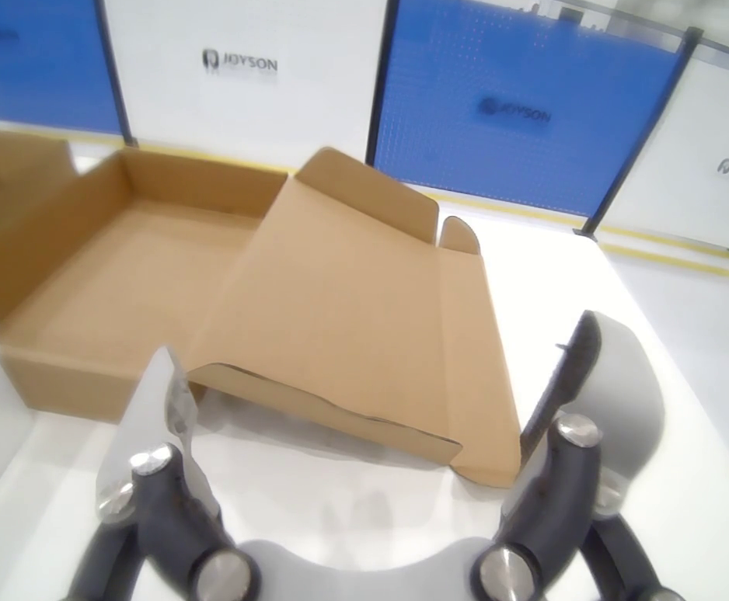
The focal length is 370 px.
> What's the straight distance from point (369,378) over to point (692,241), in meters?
Straight line: 3.23m.
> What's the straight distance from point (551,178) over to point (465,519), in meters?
Straight line: 2.52m.
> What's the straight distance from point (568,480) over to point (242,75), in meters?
Straight line: 2.53m.
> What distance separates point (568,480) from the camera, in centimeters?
I'd estimate 7cm.
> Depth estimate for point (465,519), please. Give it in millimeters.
Estimated at 250mm.
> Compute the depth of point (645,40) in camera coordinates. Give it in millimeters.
Its depth is about 1843mm.
